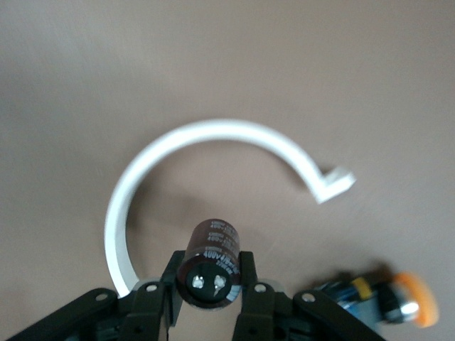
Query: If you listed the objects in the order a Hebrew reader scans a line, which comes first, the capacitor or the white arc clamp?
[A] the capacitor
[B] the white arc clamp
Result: B
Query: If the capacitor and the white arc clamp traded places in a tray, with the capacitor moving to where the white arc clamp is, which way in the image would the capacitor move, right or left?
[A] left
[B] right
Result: B
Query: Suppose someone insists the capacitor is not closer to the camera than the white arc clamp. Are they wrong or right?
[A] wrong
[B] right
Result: A
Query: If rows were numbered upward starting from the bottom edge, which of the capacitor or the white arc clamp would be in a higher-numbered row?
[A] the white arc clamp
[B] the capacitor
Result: A
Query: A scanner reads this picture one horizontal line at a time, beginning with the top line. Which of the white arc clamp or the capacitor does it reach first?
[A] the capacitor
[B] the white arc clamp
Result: B
